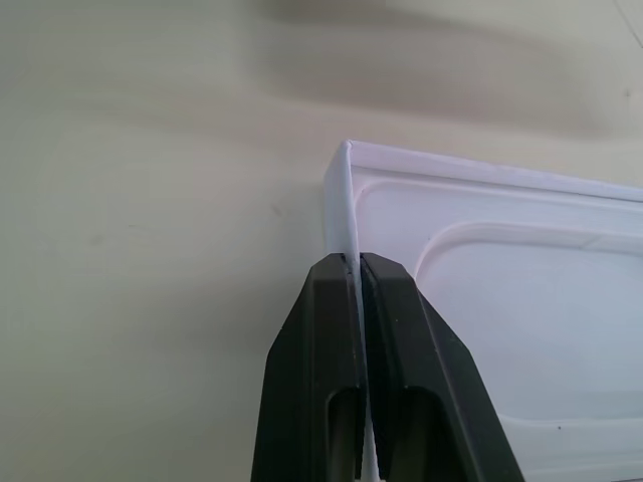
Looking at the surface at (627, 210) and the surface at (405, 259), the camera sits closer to the surface at (405, 259).
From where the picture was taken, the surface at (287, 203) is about 4.7 in away.
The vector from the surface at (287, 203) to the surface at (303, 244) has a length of 0.6 in.
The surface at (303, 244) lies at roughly 4.5 in from the camera.
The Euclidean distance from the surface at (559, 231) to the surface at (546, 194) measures 0.5 in.
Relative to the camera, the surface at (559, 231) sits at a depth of 4.9 in.
